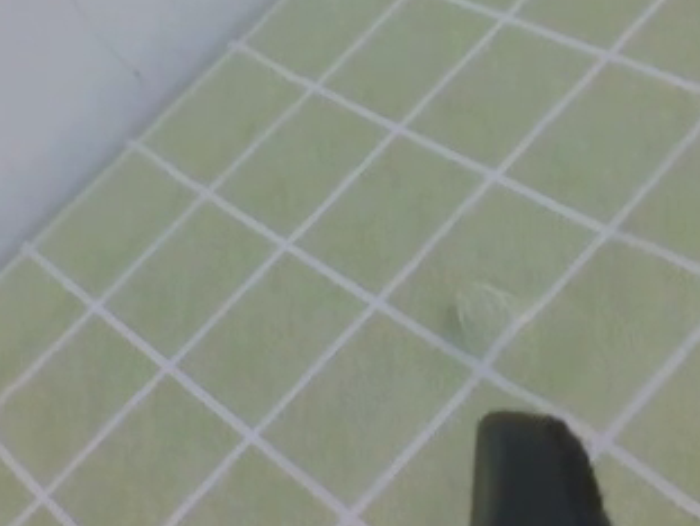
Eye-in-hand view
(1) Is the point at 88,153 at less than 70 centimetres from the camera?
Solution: Yes.
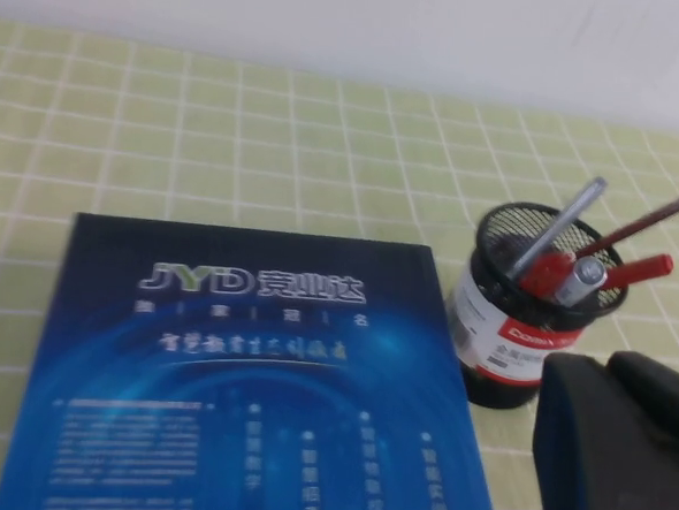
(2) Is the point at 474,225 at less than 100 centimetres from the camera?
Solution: Yes.
